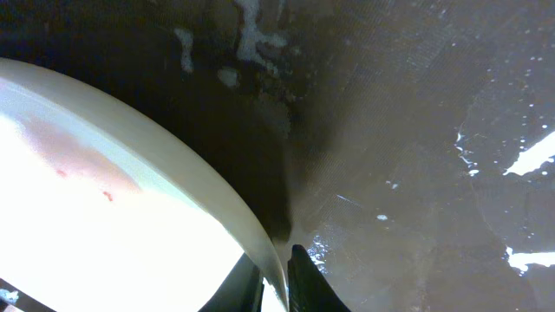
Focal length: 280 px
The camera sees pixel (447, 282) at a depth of 9.6 cm.
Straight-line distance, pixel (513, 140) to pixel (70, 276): 20.2 cm.
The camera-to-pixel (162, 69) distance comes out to 7.8 cm.
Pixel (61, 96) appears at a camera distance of 6.5 cm.
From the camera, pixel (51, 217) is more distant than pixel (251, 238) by 5.5 cm.
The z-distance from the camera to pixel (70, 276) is 15.3 cm.
